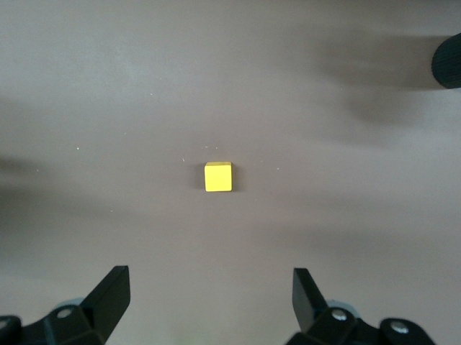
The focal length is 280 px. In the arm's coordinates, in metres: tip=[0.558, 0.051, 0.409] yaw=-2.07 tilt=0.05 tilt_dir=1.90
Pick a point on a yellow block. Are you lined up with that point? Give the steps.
Yellow block: pixel (218, 177)
Going straight down, the gripper lands at: (231, 175)
Offset right in the image ≈ -0.025 m
Offset up in the image ≈ -0.003 m
Image right, in the arm's axes = (cos(yaw), sin(yaw)) = (cos(-2.07), sin(-2.07)) = (-0.479, -0.878)
Image up, in the arm's axes = (-sin(yaw), cos(yaw)) = (0.878, -0.479)
Move = offset right × image right + offset up × image up = -0.025 × (-0.479, -0.878) + (-0.003) × (0.878, -0.479) = (0.009, 0.023) m
Goal = tip + move = (0.558, 0.051) + (0.009, 0.023) = (0.567, 0.074) m
Distance to move = √(0.009² + 0.023²) = 0.025 m
Lined up (within 0.02 m)? 0.025 ≥ 0.02, so no
